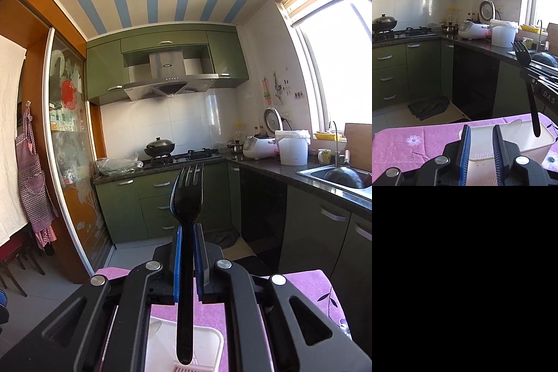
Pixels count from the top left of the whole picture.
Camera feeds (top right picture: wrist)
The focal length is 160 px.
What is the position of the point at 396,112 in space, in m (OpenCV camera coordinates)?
(-0.800, 0.228, 1.718)

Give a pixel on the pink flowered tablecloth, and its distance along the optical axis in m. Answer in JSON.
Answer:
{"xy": [404, 149], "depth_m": 0.382}

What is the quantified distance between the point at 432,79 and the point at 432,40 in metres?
0.47

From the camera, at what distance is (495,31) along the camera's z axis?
3.989 feet

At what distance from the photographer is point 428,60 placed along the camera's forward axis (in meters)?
1.72

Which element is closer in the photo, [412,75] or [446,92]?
[412,75]

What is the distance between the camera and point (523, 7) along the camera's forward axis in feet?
4.52

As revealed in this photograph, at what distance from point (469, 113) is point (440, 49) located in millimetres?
780

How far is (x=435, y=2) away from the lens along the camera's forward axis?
195.8 centimetres

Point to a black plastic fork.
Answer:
(531, 102)

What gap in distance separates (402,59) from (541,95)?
5.248 ft

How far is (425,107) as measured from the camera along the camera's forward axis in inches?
71.87

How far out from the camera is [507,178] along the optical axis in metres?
0.07

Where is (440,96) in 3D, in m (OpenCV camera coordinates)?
(-0.308, 0.041, 2.014)

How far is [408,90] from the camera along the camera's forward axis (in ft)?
5.69

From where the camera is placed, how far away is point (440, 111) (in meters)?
1.79

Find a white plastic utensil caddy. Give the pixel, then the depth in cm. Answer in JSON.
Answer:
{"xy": [534, 141], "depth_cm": 21.9}

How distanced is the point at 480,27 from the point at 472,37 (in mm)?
125

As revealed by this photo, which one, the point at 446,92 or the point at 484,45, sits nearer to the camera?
the point at 484,45

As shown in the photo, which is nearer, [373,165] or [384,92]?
[373,165]
